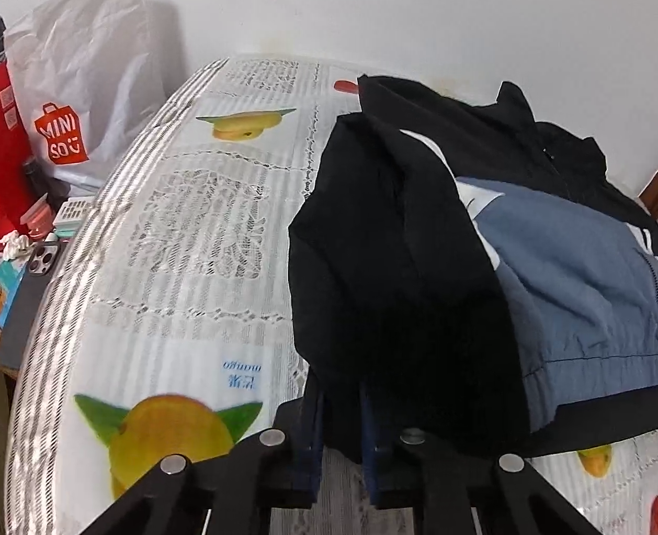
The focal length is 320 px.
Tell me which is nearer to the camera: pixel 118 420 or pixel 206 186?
pixel 118 420

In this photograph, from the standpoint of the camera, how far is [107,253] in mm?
150

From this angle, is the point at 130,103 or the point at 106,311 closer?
the point at 106,311

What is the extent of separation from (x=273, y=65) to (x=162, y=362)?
364 millimetres

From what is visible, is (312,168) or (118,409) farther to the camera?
(312,168)

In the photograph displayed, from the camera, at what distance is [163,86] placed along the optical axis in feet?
1.278

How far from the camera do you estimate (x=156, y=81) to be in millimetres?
347

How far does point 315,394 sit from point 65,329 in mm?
131

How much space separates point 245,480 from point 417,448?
43mm

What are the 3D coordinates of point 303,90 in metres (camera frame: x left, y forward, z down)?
(0.028, 0.303, -0.187)

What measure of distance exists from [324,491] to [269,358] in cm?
6.0

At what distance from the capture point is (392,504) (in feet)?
0.200

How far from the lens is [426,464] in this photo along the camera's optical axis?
63 mm

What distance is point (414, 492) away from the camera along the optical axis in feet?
0.198

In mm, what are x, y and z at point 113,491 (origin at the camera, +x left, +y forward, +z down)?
(87, 82, 86)

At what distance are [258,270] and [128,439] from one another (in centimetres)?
10.1

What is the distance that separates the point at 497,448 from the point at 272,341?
0.106 metres

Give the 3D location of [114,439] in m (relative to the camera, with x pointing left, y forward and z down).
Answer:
(0.089, 0.096, 0.068)

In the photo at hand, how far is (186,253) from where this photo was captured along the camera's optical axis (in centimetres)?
15.8

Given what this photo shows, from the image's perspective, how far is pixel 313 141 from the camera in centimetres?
24.1

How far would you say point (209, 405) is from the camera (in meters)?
0.116

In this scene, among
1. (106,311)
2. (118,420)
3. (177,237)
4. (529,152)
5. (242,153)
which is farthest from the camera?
(529,152)

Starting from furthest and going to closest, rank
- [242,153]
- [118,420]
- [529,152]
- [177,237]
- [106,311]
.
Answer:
[529,152]
[242,153]
[177,237]
[106,311]
[118,420]
